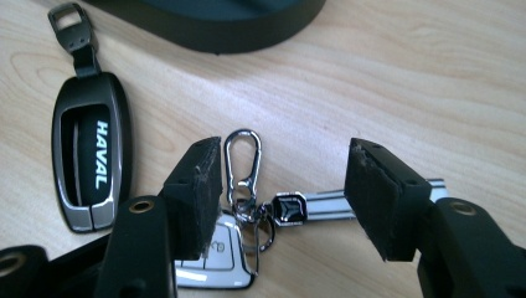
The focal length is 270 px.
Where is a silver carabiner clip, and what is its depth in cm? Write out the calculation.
Location: (242, 205)
Endpoints: (243, 129), (243, 224)
Span in the image = 224 - 129 = 95 px
Physical span ≈ 5.3 cm
Depth = focal length × physical span / span in the image = 270 × 5.3 / 95 = 15.1 cm
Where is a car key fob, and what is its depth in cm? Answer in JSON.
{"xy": [92, 126], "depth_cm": 14.3}
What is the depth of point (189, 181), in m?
0.071
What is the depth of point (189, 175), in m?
0.074
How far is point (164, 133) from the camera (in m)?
0.158
